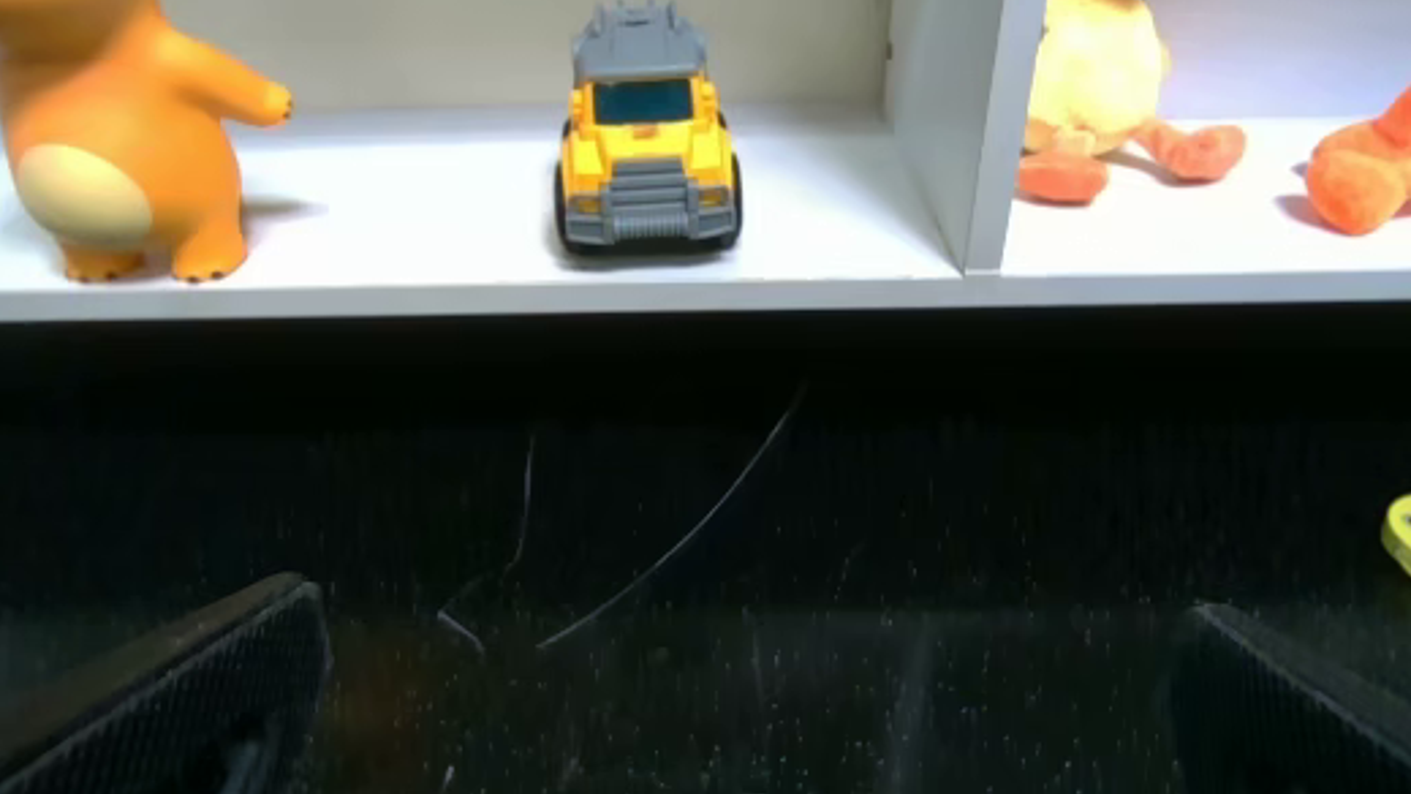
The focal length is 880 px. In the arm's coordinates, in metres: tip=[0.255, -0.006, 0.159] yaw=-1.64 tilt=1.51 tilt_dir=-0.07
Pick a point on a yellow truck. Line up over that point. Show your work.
Yellow truck: pixel (651, 188)
Where the gripper would land: below the image
Gap right in the image ≈ -0.029 m
Gap up in the image ≈ 0.207 m
Image right, in the arm's axes = (cos(yaw), sin(yaw)) = (cos(-1.64), sin(-1.64)) = (-0.069, -0.998)
Image up, in the arm's axes = (-sin(yaw), cos(yaw)) = (0.998, -0.069)
Move = gap right × image right + gap up × image up = -0.029 × (-0.069, -0.998) + 0.207 × (0.998, -0.069) = (0.209, 0.015) m
Goal = tip + move = (0.255, -0.006) + (0.209, 0.015) = (0.464, 0.009) m
Length of the move = √(0.209² + 0.015²) = 0.210 m
Lined up before moving (within 0.02 m)? 0.210 ≥ 0.02, so no
